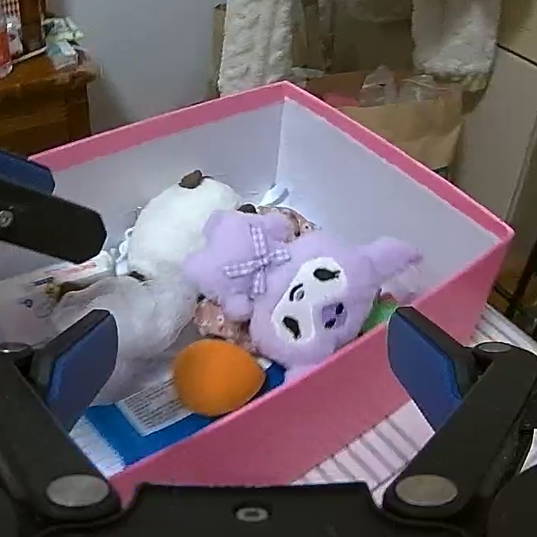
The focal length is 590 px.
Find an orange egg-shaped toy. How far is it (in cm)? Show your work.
Pixel: (217, 377)
Edges: (178, 394), (252, 357)
Apparent size = √((252 - 178)² + (394 - 357)²) = 83 px
Real size ≈ 4.3 cm
Distance = focal length · real size / apparent size = 590 · 4.3 / 83 = 30.6 cm
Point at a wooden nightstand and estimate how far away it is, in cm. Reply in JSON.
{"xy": [28, 112], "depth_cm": 101.1}
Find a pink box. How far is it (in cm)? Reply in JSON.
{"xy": [265, 137], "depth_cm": 44.2}
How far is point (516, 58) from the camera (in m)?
1.118
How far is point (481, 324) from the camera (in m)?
0.385
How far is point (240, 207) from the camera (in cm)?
37.1
